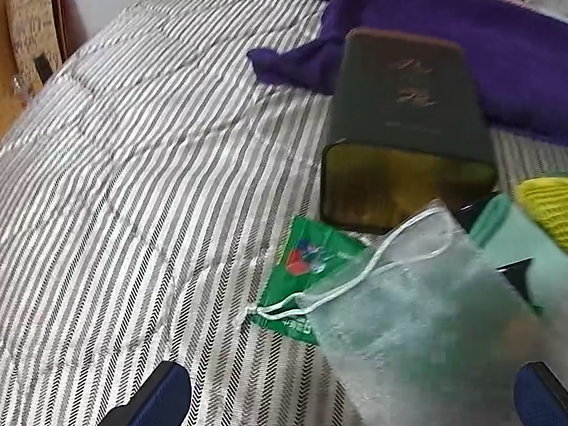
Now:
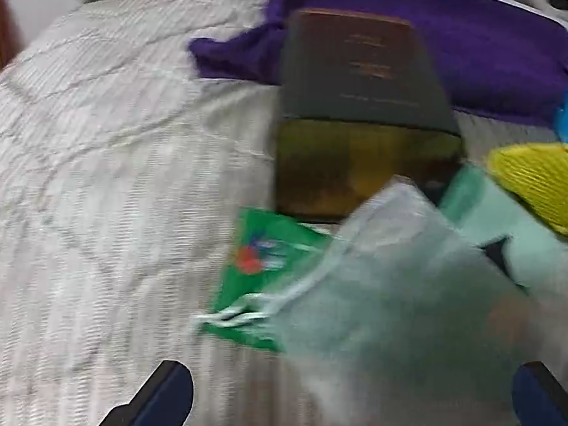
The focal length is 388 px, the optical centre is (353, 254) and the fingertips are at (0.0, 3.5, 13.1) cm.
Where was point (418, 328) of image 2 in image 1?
[438, 336]
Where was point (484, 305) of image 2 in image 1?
[500, 322]
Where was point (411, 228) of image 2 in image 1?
[440, 248]
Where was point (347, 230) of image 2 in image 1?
[383, 245]
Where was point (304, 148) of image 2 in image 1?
[349, 167]
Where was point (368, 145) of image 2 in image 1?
[409, 167]
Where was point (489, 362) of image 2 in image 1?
[500, 372]
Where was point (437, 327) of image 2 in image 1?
[456, 337]
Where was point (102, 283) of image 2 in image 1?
[162, 272]
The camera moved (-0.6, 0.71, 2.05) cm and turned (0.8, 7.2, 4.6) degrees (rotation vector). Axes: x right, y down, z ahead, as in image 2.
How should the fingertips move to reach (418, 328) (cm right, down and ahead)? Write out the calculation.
Match in image 1: (438, 336)
Lens distortion: small
With the camera's turn undone = (438, 336) rotated by (-0.8, -7.2, -4.6) degrees = (395, 335)
Parallax in x = 395 − 418 = -23 px
Pixels from centre = 395 − 353 = 42 px
Depth = (focal length × move right − pixels from centre × move ahead) ÷ parallax = (388 × (-0.6) − 42 × 2.05) ÷ (-23) = (-232.8 − 86.1) ÷ (-23) = -318.9 ÷ (-23) = 13.9 cm
Right of the camera = (x − centre x) × depth ÷ focal length = (418 − 353) × 13.9 ÷ 388 = 2.3 cm
Down from the camera = (y − centre y) × depth ÷ focal length = (328 − 254) × 13.9 ÷ 388 = 2.7 cm
From the fingertips = (right, down, depth) − fingertips = (2.3, 2.7, 13.9) − (0.0, 3.5, 13.1) = (2.3, -0.8, 0.8) cm
Is that point where the fingertips would close? maybe
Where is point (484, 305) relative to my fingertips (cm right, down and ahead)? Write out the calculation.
Match in image 1: (500, 322)
Lens distortion: too large to triangulate
Depth ≈ 14.6 cm
Right of the camera ≈ 5.1 cm
Down from the camera ≈ 2.0 cm
From the fingertips = (right, down, depth) − fingertips = (5.1, 2.0, 14.6) − (0.0, 3.5, 13.1) = (5.1, -1.5, 1.5) cm
Is that point where the fingertips would close? no
